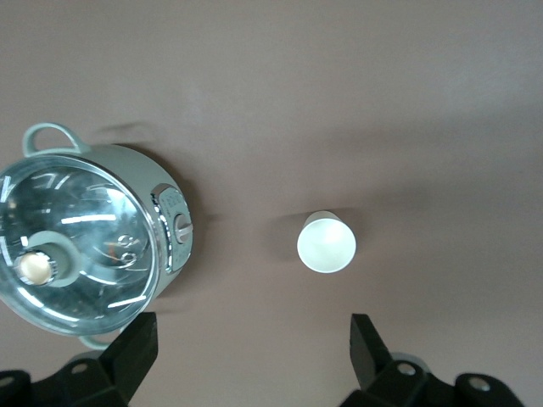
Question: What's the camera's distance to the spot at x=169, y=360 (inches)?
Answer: I'd estimate 23.6 inches.

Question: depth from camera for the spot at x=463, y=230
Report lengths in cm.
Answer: Depth: 50.3 centimeters.

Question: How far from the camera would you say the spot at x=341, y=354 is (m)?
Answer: 0.569 meters or so.

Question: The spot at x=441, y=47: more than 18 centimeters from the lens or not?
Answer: Yep

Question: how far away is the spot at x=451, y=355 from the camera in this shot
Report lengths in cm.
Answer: Close to 55.4 centimeters.

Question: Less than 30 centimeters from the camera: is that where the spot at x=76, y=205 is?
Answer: Nope

